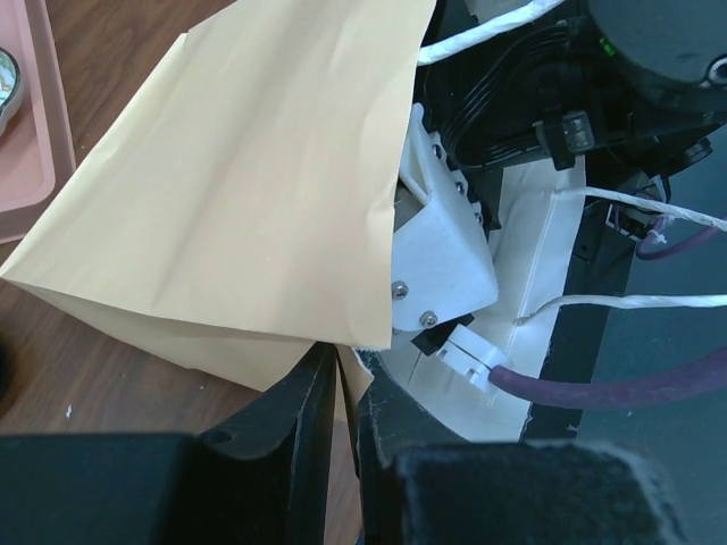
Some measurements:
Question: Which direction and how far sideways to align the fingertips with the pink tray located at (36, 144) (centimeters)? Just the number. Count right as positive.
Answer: -24.4

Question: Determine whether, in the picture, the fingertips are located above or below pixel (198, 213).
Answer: Below

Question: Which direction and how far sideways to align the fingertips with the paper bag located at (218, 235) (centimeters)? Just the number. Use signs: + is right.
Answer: -3.9

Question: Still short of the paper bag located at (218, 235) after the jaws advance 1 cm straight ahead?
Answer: Yes

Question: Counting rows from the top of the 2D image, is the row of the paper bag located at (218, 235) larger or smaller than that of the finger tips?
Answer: Smaller

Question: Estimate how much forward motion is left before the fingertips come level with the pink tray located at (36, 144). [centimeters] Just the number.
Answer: 21.7

